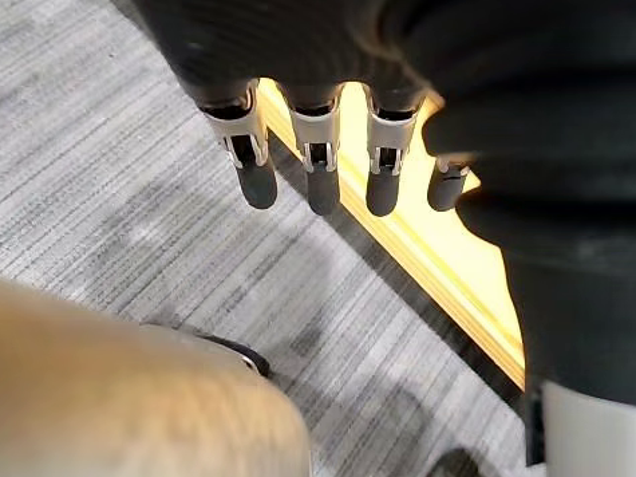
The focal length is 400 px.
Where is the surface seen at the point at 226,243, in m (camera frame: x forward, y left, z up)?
(0.561, 0.121, -0.008)

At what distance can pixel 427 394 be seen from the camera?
58.9cm

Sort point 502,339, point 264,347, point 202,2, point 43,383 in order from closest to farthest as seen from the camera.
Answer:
point 202,2, point 43,383, point 502,339, point 264,347

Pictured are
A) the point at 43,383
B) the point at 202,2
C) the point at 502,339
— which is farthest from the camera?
the point at 502,339

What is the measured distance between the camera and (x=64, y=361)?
0.407 feet

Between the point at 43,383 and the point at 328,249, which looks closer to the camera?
the point at 43,383

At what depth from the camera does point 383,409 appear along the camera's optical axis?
56.7 cm

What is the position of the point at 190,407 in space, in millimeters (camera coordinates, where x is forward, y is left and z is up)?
(139, 43, -58)

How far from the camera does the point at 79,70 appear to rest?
1.881 ft

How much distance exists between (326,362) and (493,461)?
33.0cm

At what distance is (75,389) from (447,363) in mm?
584

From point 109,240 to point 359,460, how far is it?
0.440 m

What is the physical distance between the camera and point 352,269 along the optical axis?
0.597 metres

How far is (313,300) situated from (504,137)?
20.94 inches

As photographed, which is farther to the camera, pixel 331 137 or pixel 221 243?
pixel 221 243

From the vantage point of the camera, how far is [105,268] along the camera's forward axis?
0.524 m

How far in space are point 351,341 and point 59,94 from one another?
0.495 meters

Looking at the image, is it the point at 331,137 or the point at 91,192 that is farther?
the point at 91,192

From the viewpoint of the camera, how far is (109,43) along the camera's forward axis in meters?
0.589

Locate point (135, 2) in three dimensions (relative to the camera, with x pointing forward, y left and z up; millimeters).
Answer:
(74, 30, 39)

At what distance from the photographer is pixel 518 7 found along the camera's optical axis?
0.146ft

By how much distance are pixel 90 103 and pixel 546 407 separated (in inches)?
24.94

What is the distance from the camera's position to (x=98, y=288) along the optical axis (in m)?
0.517
